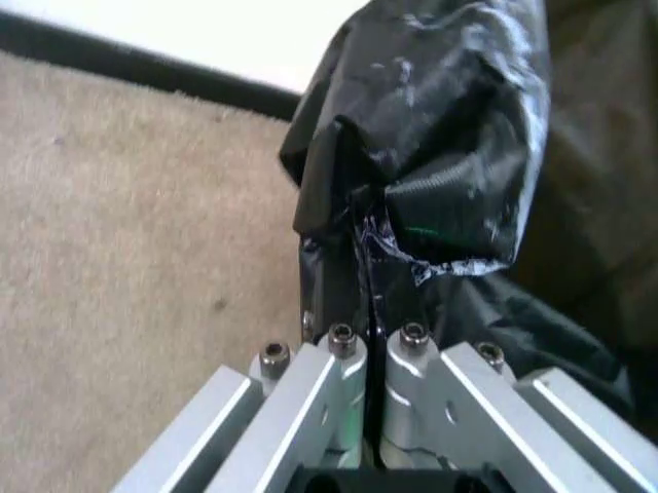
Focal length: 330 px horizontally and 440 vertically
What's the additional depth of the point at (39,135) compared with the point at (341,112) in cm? 34
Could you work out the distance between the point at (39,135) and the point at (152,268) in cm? 23
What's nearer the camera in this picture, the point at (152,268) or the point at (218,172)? point at (152,268)
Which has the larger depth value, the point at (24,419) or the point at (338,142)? point at (24,419)
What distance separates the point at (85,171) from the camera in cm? 47
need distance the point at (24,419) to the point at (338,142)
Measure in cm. 42
